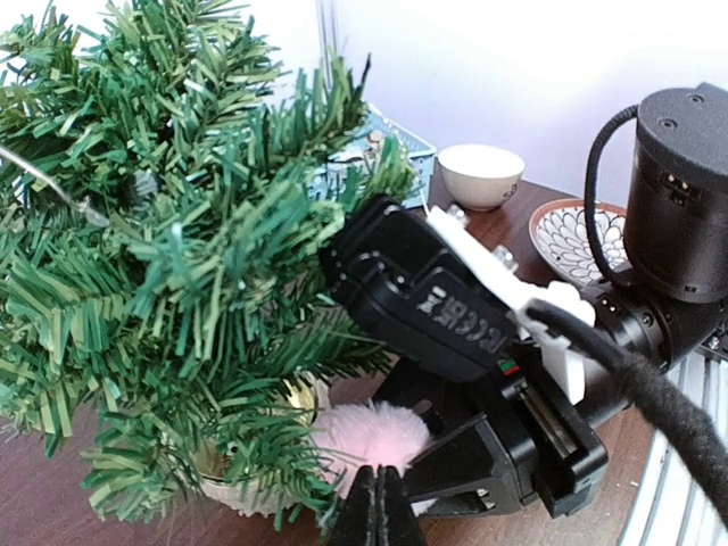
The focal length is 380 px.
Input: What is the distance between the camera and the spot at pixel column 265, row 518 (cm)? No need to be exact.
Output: The spot at pixel column 265, row 518 sits about 21 centimetres away.
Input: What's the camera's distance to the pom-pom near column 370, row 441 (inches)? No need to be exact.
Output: That's 5 inches.
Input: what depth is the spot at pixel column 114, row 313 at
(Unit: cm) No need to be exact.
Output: The camera is 10 centimetres from the spot at pixel column 114, row 313.
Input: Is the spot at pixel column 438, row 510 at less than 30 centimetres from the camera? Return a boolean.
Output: True
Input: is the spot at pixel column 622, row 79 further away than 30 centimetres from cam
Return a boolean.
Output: True
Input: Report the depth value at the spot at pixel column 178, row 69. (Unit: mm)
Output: 111 millimetres, roughly.
